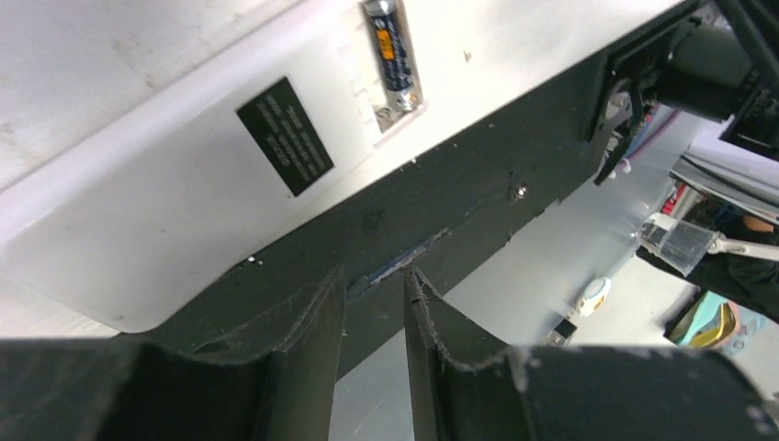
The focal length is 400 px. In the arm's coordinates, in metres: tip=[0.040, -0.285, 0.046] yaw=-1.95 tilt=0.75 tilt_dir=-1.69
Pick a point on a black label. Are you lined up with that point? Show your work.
Black label: at (274, 118)
Spot straight below the gripper: (317, 222)
Offset right in the image: about -0.019 m
Offset up in the image: about 0.060 m
Image right, in the arm's axes = (cos(yaw), sin(yaw)) = (cos(-1.95), sin(-1.95)) = (-0.370, -0.929)
Image up, in the arm's axes = (-sin(yaw), cos(yaw)) = (0.929, -0.370)
Move = offset right * image right + offset up * image up = -0.019 * (-0.370, -0.929) + 0.060 * (0.929, -0.370) = (0.063, -0.005) m
Goal = tip + move = (0.040, -0.285) + (0.063, -0.005) = (0.103, -0.290) m
Length of the move = sqrt(0.063^2 + (-0.005)^2) = 0.063 m
Lined up (within 0.02 m)? 0.063 >= 0.02, so no
